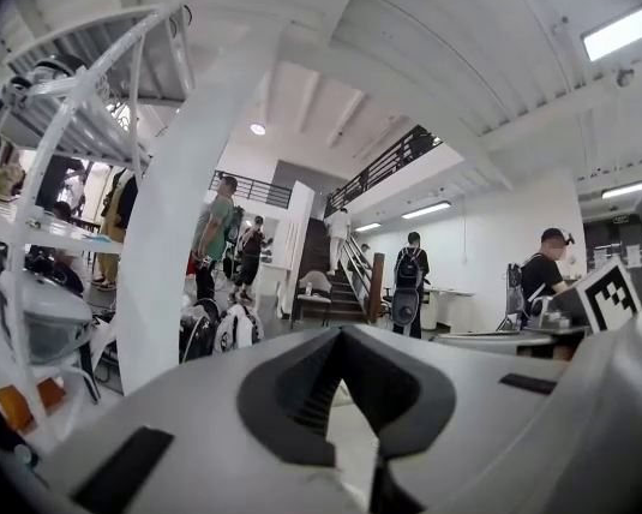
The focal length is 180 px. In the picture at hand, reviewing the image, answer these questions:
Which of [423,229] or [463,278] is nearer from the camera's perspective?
[463,278]

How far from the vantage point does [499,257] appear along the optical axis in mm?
1988

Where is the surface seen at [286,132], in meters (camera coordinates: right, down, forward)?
(-1.349, -4.550, 5.745)

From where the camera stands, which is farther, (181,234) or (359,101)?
(359,101)

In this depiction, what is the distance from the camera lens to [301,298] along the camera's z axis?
2.17m

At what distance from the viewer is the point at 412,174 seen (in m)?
2.48

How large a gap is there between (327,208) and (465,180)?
467.8 centimetres

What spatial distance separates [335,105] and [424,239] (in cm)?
451.1

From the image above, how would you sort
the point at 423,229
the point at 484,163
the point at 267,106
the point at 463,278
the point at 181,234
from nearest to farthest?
the point at 181,234 → the point at 484,163 → the point at 463,278 → the point at 423,229 → the point at 267,106

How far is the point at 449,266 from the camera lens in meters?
2.85

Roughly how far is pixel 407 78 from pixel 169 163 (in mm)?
1801

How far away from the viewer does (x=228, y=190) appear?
179.6 centimetres

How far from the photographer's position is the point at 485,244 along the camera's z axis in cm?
223.3

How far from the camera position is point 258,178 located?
5.63 meters

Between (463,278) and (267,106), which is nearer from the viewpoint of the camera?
(463,278)

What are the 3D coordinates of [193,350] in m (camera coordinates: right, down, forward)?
(-0.668, 0.499, 0.812)

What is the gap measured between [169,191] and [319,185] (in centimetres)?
640.8

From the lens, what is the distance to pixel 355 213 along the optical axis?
4.16 metres

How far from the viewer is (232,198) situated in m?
1.84

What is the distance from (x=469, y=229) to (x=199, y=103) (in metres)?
3.67

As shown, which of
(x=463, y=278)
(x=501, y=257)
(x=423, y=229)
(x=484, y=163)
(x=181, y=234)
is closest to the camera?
(x=181, y=234)

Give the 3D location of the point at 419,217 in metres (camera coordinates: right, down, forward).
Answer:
(2.194, -0.846, 3.649)

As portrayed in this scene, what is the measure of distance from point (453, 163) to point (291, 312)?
2.86 m
